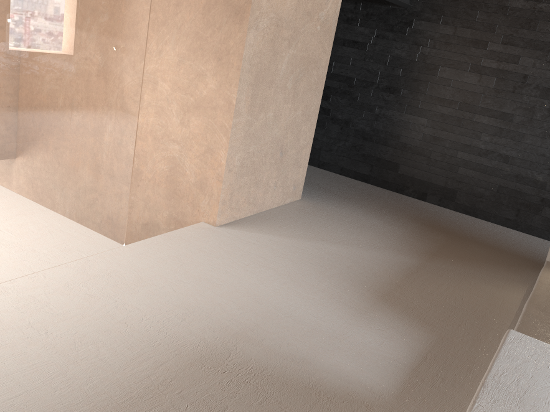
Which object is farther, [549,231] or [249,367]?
[549,231]

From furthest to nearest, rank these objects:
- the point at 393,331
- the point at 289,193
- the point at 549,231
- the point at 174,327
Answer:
the point at 549,231 → the point at 289,193 → the point at 393,331 → the point at 174,327

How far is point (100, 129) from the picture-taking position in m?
3.37

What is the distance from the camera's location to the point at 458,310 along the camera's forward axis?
3.87 metres

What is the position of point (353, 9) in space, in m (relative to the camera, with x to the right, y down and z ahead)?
(0.94, -2.36, 6.54)

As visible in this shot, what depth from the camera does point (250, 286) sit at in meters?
3.64

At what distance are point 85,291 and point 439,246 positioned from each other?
321 centimetres

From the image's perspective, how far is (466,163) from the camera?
6205mm

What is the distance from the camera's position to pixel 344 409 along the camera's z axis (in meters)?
2.62

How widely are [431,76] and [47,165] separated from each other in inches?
178

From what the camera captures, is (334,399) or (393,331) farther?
(393,331)

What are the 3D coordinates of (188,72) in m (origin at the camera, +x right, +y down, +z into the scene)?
(-0.69, -1.07, 4.41)

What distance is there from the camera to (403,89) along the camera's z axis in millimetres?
6414

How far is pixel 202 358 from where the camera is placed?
280 centimetres

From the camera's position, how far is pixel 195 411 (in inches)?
95.6

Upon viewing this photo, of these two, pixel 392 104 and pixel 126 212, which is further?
pixel 392 104

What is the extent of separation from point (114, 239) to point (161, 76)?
5.03ft

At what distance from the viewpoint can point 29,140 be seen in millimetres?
2992

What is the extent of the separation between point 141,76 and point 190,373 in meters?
1.88

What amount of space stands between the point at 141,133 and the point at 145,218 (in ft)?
2.47

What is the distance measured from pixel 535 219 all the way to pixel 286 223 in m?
2.91

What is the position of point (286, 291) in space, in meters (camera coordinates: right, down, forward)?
(0.07, 0.57, 3.67)

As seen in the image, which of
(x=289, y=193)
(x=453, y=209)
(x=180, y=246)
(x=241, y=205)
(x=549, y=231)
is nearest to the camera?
(x=180, y=246)
